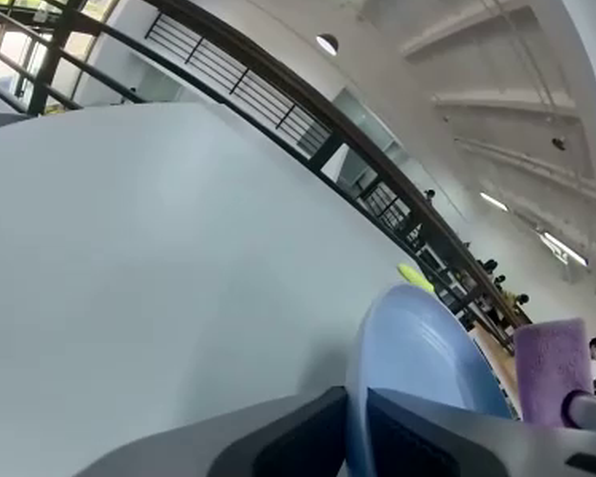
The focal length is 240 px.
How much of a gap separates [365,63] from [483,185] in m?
4.429

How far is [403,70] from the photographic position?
5.114 meters

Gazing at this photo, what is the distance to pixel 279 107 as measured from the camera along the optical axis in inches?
228.16

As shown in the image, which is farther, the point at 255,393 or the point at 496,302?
the point at 496,302

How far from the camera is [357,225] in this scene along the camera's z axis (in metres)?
0.727

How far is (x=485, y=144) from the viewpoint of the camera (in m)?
4.493

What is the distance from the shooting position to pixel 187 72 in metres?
0.806

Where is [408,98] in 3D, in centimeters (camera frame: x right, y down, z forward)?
(272.0, -377.1, 552.4)

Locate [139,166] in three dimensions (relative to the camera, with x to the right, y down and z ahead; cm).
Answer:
(-18.4, -8.5, 26.2)

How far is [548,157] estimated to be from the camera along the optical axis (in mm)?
2813

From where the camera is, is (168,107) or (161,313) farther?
(168,107)

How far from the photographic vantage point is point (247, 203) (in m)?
0.371

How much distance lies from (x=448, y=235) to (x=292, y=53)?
6045 mm

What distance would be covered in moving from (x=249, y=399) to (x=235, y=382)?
16 millimetres

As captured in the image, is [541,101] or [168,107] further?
[541,101]

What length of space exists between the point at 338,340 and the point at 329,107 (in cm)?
85.7

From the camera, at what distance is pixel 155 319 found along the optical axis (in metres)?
0.152
